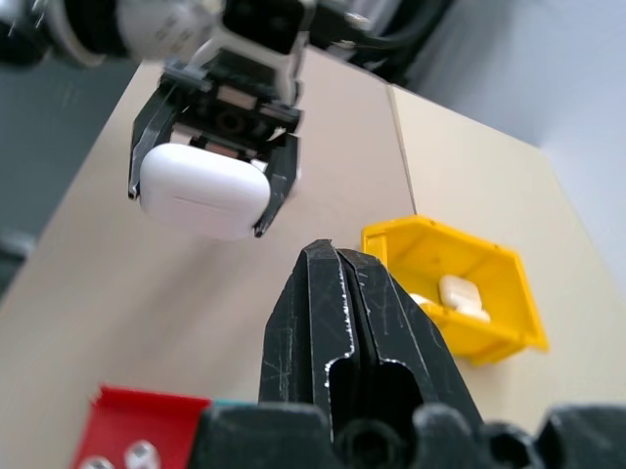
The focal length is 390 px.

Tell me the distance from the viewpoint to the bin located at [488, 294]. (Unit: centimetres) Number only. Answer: 42.8
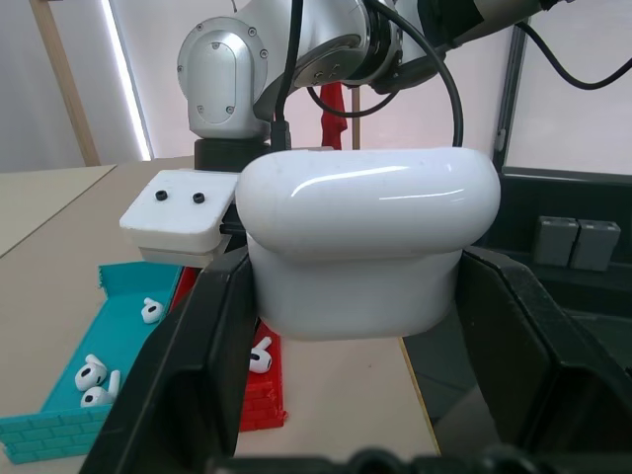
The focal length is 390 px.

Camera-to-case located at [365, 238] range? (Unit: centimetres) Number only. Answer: 7.4
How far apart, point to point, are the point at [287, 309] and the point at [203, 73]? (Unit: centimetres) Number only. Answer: 17.4
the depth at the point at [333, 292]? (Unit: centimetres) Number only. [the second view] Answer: 8.8
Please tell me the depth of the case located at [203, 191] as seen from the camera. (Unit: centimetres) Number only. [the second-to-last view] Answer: 13.6
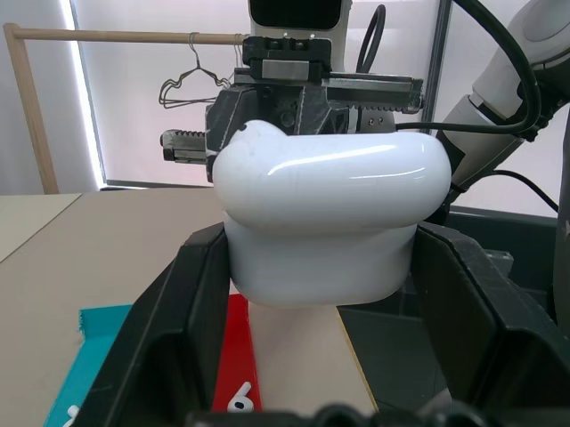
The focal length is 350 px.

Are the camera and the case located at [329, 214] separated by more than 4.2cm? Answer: Yes
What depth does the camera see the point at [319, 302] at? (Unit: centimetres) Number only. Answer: 9.6
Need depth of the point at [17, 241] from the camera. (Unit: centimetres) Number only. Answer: 47.6
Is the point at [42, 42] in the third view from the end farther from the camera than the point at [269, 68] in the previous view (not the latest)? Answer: Yes
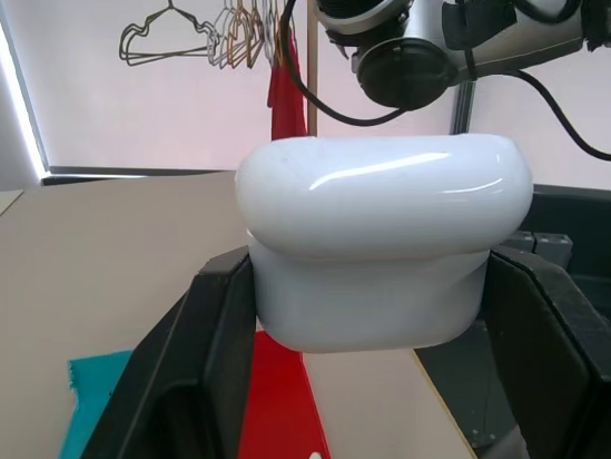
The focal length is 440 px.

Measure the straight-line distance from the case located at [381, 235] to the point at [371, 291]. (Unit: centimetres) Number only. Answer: 1.8
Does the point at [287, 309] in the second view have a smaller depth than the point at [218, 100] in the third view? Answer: Yes
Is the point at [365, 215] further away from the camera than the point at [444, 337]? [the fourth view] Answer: No
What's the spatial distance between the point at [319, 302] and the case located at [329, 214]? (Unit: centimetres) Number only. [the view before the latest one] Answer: 3.3
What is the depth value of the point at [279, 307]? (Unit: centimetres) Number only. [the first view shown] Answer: 6.9
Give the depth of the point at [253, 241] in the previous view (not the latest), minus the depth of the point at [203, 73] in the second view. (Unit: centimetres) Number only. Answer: -12.6
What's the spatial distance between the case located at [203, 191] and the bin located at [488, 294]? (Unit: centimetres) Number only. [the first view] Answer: 38.5
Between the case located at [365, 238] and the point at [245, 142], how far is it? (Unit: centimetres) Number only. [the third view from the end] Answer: 17.0
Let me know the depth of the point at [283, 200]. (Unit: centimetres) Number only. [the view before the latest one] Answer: 7.2
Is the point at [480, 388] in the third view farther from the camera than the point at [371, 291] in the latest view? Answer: No
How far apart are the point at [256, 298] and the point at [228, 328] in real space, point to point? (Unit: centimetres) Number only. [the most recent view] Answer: 2.3
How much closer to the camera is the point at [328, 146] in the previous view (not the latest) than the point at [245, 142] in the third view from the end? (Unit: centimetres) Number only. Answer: 15.1
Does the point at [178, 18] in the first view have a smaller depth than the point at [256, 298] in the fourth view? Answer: No
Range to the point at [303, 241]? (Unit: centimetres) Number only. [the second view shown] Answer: 7.4
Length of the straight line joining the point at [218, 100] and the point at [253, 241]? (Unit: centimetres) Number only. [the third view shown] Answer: 6.2
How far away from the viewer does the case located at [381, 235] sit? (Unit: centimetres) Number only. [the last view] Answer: 7.4
